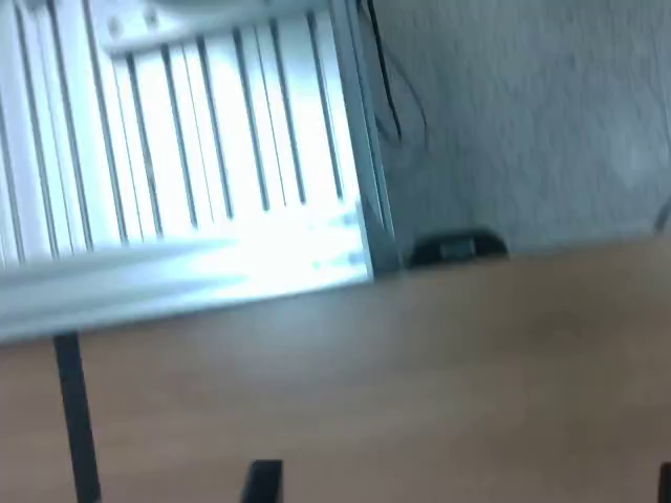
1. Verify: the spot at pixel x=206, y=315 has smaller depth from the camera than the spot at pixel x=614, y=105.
Yes
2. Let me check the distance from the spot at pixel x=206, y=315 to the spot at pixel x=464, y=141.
0.87 m
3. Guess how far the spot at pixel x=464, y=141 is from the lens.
1.30 m
